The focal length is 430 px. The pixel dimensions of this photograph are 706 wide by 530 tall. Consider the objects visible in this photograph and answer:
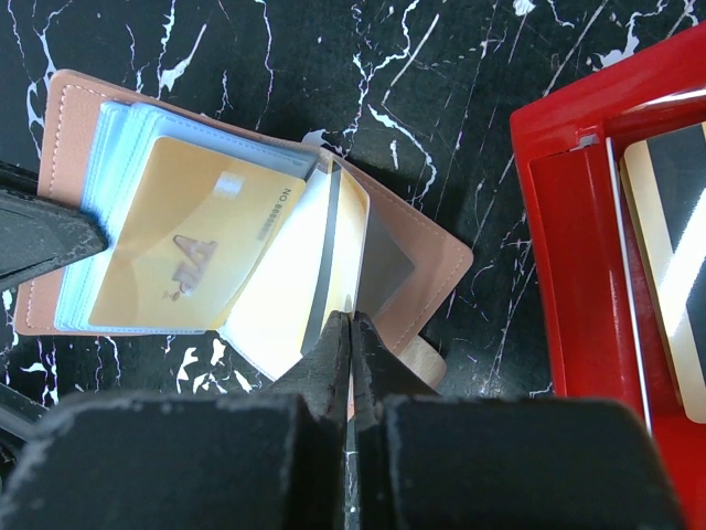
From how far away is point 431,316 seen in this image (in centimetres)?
17.4

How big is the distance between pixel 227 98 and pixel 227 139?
0.205 feet

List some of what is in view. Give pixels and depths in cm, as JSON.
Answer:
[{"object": "gold credit card", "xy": [281, 315], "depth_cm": 18.4}, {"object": "card holder", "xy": [441, 257], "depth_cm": 16.7}]

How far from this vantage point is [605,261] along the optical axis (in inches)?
4.33

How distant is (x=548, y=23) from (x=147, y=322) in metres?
0.18

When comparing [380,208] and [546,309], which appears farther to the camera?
[380,208]

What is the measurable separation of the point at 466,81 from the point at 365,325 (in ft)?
0.31

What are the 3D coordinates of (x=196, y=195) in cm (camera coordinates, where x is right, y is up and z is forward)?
(-5.4, 2.5, 14.6)

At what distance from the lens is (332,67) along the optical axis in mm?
170

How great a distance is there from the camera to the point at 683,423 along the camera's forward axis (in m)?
0.14

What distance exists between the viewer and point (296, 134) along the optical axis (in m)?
0.18

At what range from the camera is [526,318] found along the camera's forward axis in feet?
0.53

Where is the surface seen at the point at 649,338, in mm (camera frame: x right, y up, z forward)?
(96, -23, 141)

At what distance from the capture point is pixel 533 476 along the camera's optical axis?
1.21 inches

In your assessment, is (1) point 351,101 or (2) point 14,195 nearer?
(2) point 14,195

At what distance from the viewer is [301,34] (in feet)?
0.56

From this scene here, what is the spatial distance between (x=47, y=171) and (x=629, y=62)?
0.514 ft
